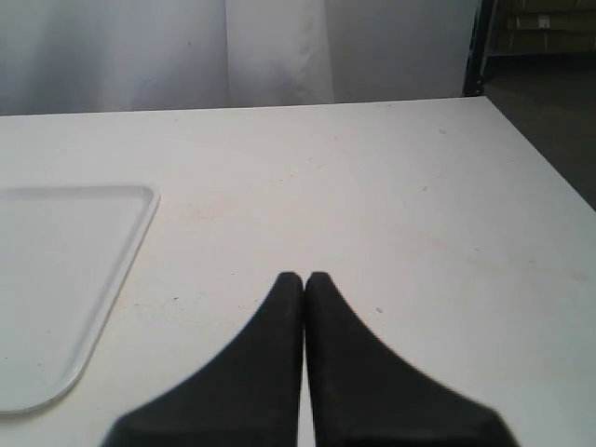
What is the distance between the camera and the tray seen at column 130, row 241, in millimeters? Around 425mm.
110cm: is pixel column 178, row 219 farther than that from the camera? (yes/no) No.
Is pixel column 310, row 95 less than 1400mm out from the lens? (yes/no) Yes.
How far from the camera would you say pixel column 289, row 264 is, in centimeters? I'd estimate 40.1cm.
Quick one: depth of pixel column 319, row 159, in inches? Around 22.1in.
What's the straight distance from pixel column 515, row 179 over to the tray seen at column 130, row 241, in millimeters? ~411mm
